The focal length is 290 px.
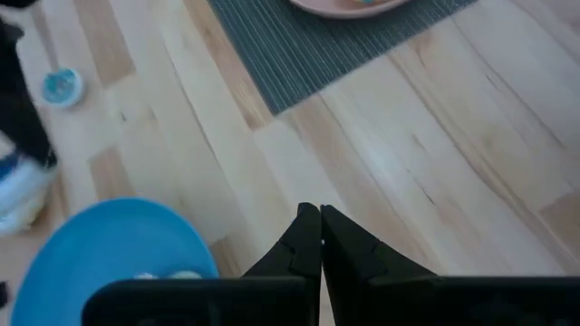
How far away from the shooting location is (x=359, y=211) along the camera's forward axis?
10.24 inches

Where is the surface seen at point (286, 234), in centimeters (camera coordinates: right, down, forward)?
(-0.1, 1.9, 8.0)

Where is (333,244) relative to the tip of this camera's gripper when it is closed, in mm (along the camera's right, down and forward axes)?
(1, 3, -28)

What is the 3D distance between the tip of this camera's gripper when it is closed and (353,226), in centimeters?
2.6

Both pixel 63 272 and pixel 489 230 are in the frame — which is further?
pixel 63 272

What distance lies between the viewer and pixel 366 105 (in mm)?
284

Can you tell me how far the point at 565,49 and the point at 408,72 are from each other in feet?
0.448

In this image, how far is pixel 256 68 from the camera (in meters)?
0.317

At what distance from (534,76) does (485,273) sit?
18.1 centimetres

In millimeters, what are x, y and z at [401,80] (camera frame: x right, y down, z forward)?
(107, -82, 285)

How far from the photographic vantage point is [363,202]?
262mm

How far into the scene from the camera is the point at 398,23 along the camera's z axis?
0.300 metres

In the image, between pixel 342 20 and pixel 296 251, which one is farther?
pixel 342 20

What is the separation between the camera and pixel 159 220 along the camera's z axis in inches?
10.54

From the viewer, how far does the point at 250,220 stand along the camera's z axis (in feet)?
0.902

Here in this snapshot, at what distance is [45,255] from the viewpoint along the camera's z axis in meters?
0.269

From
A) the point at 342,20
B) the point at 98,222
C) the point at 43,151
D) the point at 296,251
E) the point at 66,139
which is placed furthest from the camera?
the point at 66,139

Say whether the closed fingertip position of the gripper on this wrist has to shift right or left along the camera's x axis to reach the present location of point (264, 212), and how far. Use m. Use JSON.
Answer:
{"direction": "left", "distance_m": 0.036}

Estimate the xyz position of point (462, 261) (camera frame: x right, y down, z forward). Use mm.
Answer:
(139, 78, 236)

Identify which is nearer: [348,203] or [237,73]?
[348,203]

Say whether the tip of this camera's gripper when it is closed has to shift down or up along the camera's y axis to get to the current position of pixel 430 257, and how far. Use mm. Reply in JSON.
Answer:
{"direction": "down", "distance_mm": 58}

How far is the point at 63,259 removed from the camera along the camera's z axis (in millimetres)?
272

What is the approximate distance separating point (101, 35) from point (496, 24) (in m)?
0.449

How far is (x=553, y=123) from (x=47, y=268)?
0.469 m

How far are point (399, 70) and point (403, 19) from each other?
0.059 m

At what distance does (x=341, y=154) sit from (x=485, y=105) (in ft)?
0.449

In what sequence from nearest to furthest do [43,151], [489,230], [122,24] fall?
[43,151], [489,230], [122,24]
